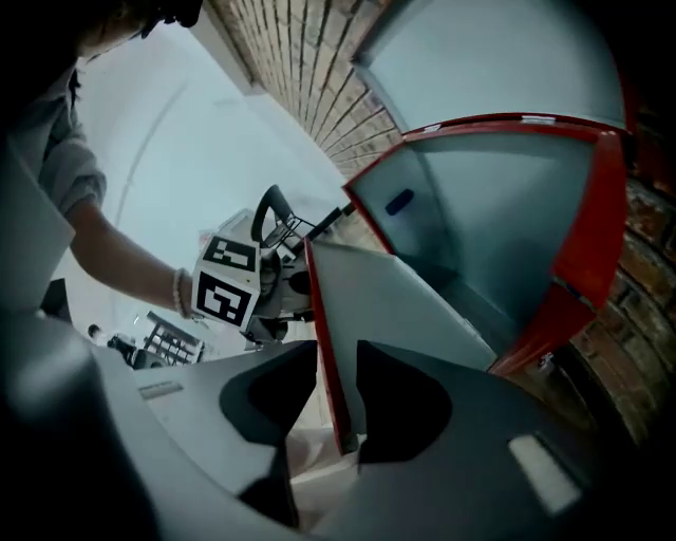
[request] What is the distance between the camera and the spot at pixel [294, 222], in cm? No need to be exact. Format: JSON
[reply] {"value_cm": 125}
[request] From where the camera stands, is the spot at pixel [280, 123] or the spot at pixel [235, 197] closer? Format: JSON
[reply] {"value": "spot at pixel [280, 123]"}
[request] Distance of the spot at pixel [459, 165] from the lens, in cm? No need to be exact. Format: JSON
[reply] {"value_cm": 21}
[request] Depth estimate for the spot at pixel [442, 189], please. Give it in cm. No need to be exact. Format: JSON
[reply] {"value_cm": 30}
